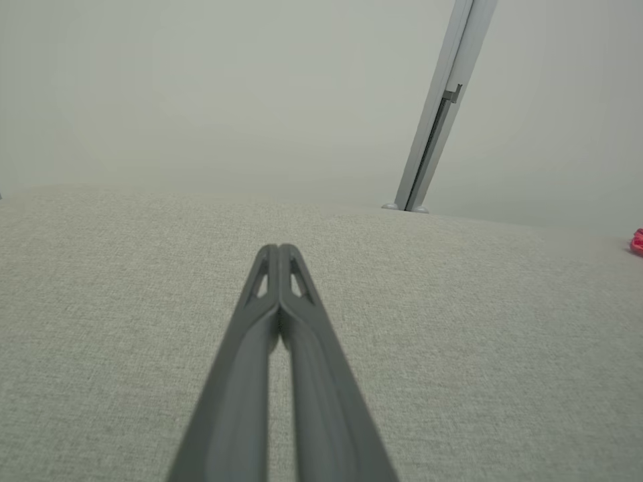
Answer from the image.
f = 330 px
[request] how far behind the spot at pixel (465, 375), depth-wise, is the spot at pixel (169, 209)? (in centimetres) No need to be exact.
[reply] 14 cm.
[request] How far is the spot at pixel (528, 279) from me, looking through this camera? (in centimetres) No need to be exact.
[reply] 35 cm.
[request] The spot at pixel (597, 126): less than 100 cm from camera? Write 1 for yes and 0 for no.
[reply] 1
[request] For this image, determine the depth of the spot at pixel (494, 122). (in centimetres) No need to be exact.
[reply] 69 cm.
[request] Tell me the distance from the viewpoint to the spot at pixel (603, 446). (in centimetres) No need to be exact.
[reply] 21 cm.
